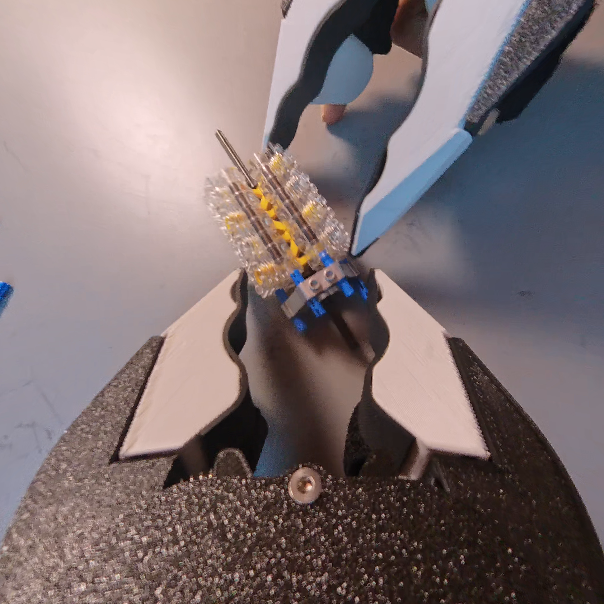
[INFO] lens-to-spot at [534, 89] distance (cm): 10.1
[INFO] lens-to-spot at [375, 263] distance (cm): 15.6
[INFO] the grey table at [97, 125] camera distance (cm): 18.7
